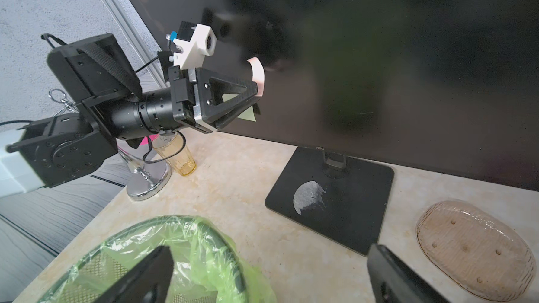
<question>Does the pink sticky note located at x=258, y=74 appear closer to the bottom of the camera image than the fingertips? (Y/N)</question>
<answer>N.</answer>
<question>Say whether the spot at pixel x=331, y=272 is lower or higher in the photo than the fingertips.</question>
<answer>In the photo, the spot at pixel x=331, y=272 appears lower than the fingertips.</answer>
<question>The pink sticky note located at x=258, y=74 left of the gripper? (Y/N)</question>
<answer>Y</answer>
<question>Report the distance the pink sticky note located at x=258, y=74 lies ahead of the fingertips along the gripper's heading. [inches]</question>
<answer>The pink sticky note located at x=258, y=74 is 10 in ahead.</answer>
